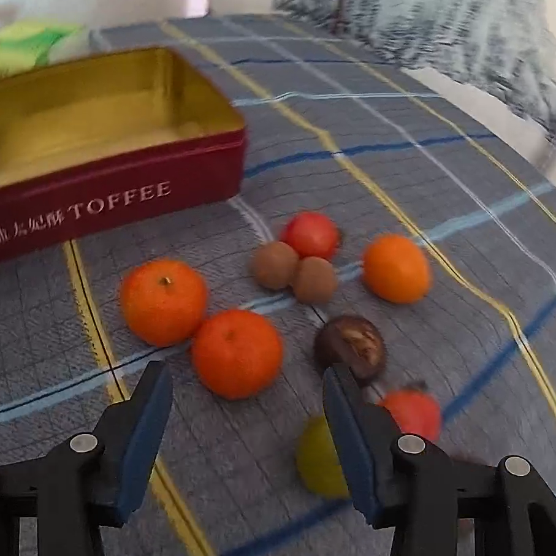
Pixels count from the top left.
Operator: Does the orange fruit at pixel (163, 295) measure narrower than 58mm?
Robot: yes
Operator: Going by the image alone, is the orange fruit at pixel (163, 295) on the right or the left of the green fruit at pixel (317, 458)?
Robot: left
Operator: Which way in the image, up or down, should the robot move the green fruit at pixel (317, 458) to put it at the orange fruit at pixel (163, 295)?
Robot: up
